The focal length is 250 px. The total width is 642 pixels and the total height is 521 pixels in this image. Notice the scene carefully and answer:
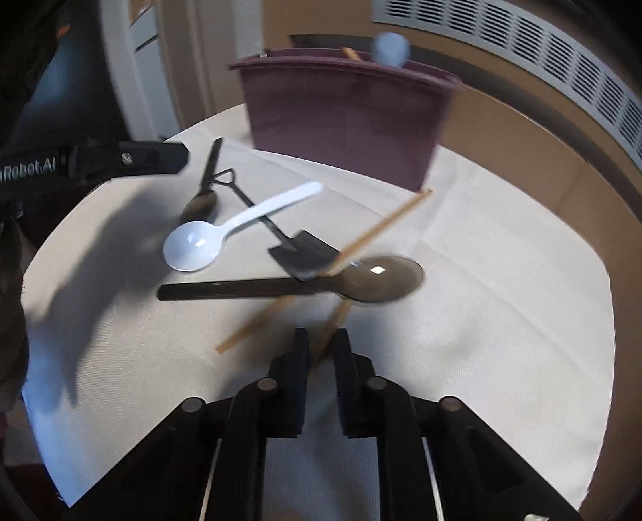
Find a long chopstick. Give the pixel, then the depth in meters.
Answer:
(380,224), 0.173 meters

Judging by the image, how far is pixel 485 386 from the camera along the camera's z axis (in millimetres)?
107

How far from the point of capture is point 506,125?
0.605 ft

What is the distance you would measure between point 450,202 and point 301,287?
15.3 cm

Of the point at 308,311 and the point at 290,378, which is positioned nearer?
the point at 290,378

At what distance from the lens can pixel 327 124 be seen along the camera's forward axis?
18.0 cm

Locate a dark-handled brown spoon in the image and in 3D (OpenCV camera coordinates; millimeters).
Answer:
[380, 276], at (36, 3, 142)

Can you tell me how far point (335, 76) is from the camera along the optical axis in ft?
0.46

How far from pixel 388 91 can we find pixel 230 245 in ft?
0.51

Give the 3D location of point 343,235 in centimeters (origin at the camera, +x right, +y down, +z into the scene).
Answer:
(1.6, -2.5, 16.6)

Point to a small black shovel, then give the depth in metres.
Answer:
[304,254], 0.156 metres

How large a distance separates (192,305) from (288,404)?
0.09 m

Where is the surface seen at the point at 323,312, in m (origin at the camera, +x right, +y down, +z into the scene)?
(0.002, 0.022, 0.134)

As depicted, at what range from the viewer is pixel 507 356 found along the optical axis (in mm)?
115

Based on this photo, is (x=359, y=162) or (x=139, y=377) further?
(x=359, y=162)

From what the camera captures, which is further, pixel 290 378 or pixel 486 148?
pixel 486 148

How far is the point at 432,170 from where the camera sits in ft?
0.72

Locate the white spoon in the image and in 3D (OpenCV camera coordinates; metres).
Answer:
[195,246], at (-0.085, -0.018, 0.154)

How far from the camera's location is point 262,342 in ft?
0.41

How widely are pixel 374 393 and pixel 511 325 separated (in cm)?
12.5

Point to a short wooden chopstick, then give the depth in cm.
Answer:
(337,318), 13.2 cm

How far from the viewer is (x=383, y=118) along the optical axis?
155 millimetres
